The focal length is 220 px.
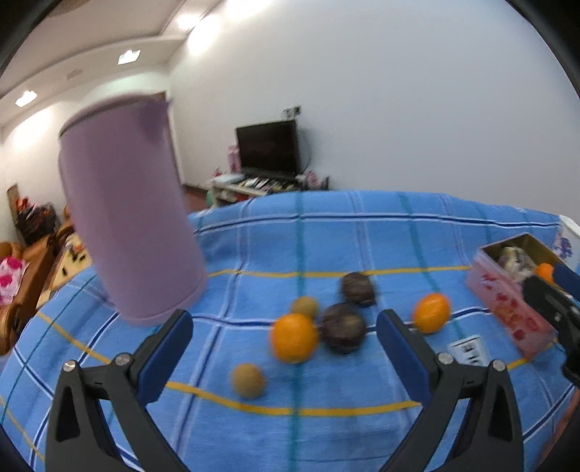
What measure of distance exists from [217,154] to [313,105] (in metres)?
1.669

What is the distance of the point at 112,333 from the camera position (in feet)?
0.612

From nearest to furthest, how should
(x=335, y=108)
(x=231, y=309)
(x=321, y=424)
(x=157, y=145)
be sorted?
(x=321, y=424), (x=157, y=145), (x=231, y=309), (x=335, y=108)

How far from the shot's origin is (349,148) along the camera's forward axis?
1.388 meters

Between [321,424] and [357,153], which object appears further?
[357,153]

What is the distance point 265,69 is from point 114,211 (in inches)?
82.65

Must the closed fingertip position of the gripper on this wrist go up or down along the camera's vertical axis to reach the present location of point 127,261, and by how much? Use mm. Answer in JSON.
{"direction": "up", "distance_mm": 23}

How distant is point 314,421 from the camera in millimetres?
117

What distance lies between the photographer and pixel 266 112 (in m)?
1.767

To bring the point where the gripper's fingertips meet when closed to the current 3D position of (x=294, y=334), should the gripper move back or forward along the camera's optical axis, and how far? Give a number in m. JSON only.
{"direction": "forward", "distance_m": 0.024}

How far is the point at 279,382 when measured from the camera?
0.147m

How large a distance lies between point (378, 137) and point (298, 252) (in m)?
1.308

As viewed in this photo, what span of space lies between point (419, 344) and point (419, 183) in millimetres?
1389

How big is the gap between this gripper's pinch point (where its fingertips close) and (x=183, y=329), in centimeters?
6.0

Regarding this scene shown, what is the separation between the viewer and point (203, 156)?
116.78 inches

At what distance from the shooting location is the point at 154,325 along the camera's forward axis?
203mm

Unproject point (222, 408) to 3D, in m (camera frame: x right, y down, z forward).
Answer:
(-0.045, 0.116, 0.127)

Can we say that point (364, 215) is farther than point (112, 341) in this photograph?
Yes

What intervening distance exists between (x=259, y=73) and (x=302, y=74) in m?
0.530

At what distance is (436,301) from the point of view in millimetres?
162

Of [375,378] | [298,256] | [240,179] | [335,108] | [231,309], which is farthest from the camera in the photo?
[240,179]

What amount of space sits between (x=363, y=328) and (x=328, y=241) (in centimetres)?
13.4

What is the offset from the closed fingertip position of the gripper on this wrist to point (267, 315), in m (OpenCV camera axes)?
(-0.016, 0.030, 0.078)

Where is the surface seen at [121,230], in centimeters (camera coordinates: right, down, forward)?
(-14.5, -1.6, 15.9)

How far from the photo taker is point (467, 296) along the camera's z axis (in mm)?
189

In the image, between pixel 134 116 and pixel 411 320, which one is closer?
pixel 134 116

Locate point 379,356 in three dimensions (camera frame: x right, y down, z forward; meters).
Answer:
(0.079, 0.089, 0.156)
